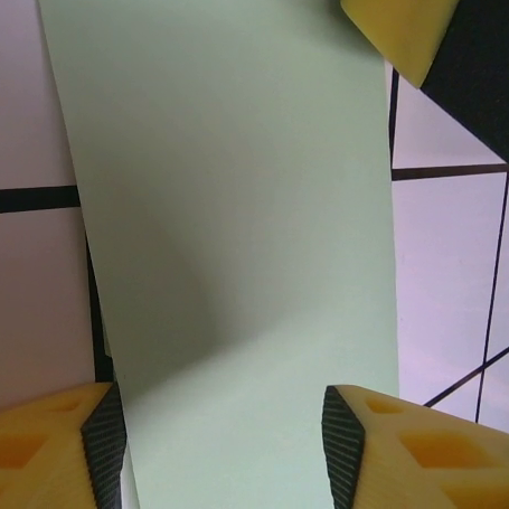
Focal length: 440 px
[request] How far does the paper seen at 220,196 sit from the gripper fingertips in millimeters?
[reply] I estimate 46 millimeters.
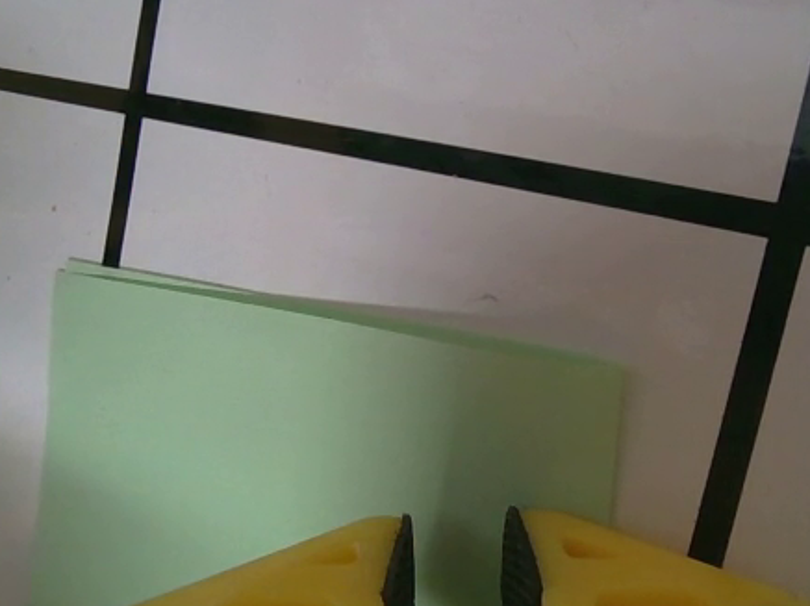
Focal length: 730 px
[request] How far does the paper seen at 282,423 sit from the gripper fingertips in millimeters?
[reply] I estimate 33 millimeters.
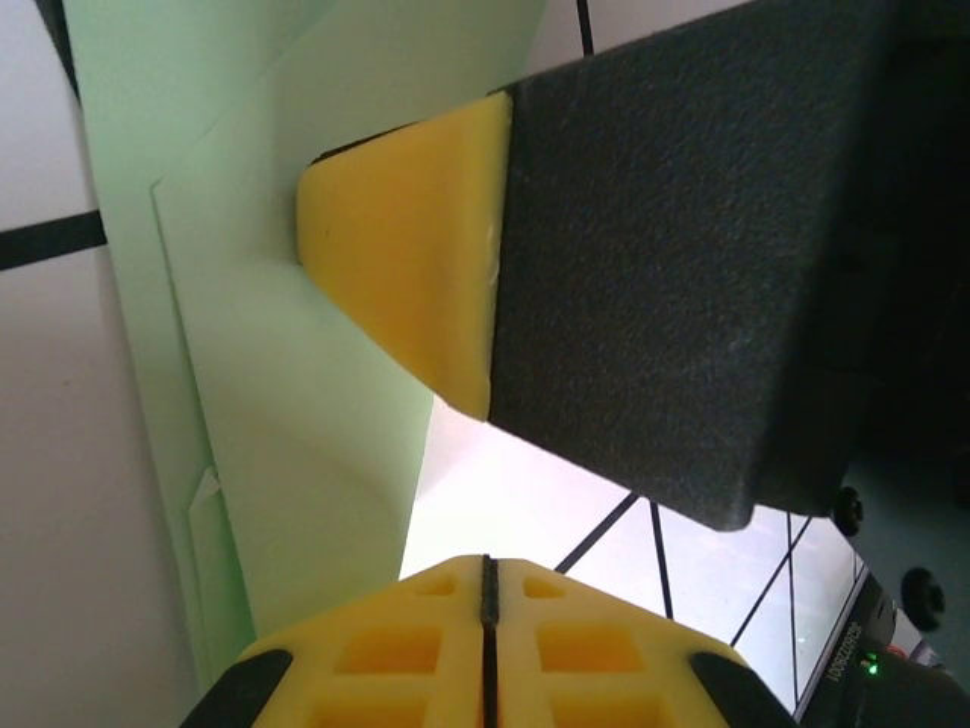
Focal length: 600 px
[request] How far does the paper seen at 287,395 sit from the gripper fingertips in millimeters?
[reply] I estimate 43 millimeters.
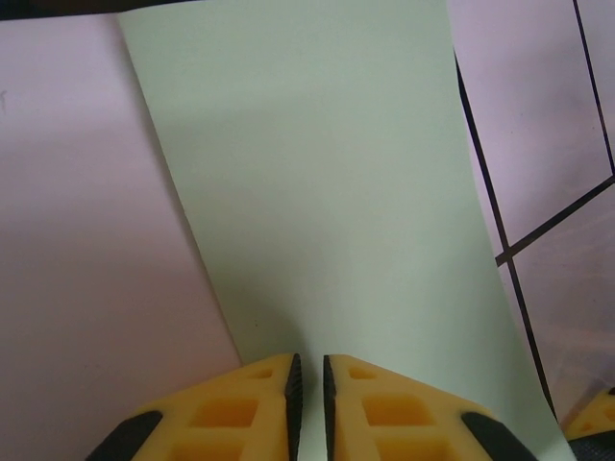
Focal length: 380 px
[request] How far does the green paper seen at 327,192 sit from the gripper fingertips in millimeters?
[reply] I estimate 46 millimeters.
